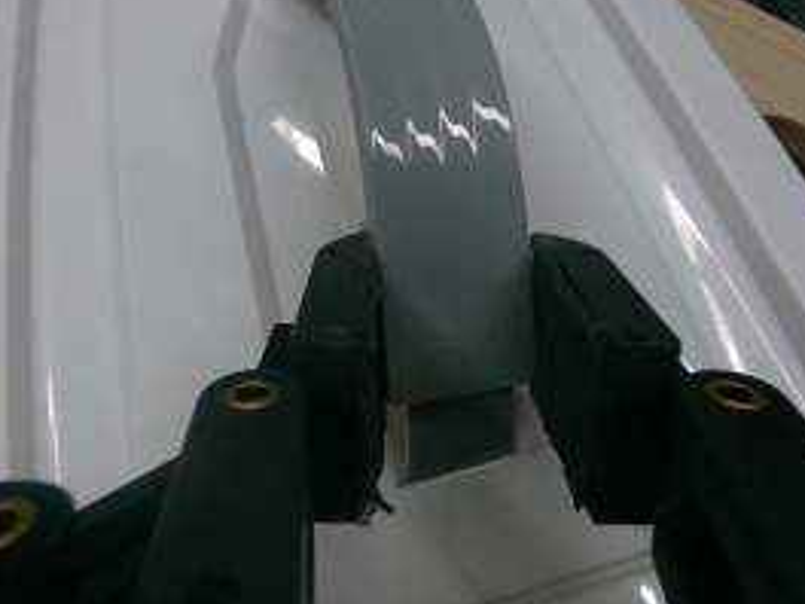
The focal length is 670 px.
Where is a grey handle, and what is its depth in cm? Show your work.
Location: (434, 184)
Edge pixels: (368, 204), (519, 167)
Span in pixels = √((519 − 368)² + (204 − 167)²) = 155 px
True span ≈ 2.3 cm
Distance from the camera = focal length × true span ÷ span in pixels = 670 × 2.3 ÷ 155 = 9.9 cm
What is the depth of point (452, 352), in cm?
9.5
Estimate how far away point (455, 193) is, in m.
0.097
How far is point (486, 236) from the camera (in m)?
0.097
